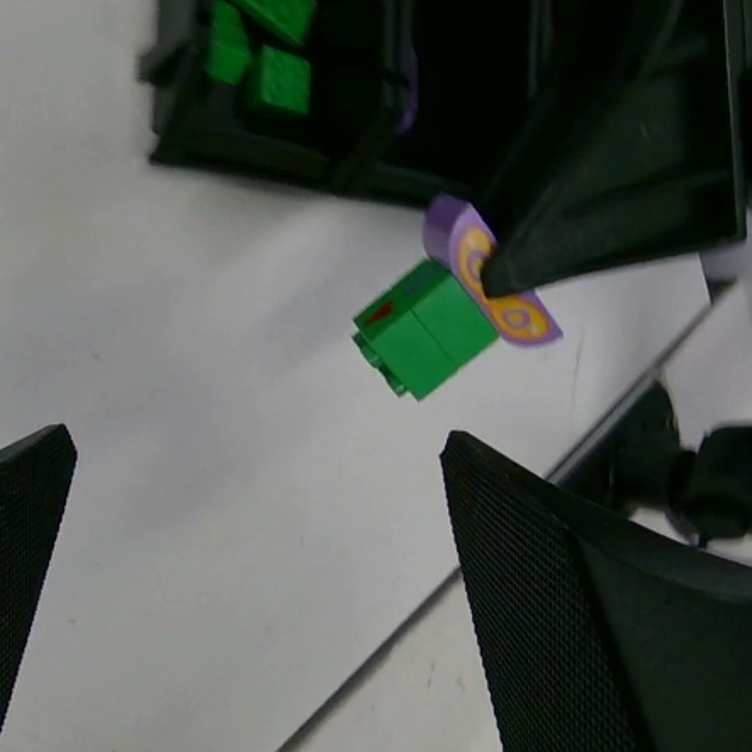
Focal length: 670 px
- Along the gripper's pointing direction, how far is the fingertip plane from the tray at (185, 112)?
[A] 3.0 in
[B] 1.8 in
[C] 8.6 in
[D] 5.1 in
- [C]
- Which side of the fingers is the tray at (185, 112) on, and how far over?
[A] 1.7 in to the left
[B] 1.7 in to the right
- [A]
